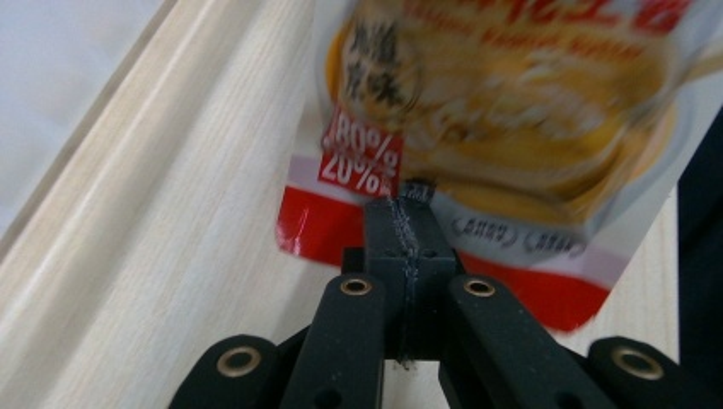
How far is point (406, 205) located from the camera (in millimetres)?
93

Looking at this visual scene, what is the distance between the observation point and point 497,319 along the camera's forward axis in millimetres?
61

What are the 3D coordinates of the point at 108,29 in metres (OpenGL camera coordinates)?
(-0.088, 0.061, -0.128)

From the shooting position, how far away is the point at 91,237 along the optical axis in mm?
109

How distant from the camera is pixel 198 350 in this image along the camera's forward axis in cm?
10.2

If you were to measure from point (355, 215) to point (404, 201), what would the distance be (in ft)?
0.045

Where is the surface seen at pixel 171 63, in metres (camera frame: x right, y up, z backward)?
(-0.068, 0.050, -0.131)

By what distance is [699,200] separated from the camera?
201mm

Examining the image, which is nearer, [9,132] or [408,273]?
[408,273]

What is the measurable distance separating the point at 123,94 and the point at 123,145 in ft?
0.064

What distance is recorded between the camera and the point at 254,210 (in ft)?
0.381

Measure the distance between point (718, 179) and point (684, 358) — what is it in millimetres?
99

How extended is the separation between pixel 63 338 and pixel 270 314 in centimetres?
5.5

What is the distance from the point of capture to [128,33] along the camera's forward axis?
12.7 centimetres

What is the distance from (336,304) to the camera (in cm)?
6.4

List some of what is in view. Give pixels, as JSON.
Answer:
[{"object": "pouch", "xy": [514, 111]}]

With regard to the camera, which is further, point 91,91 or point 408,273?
point 91,91
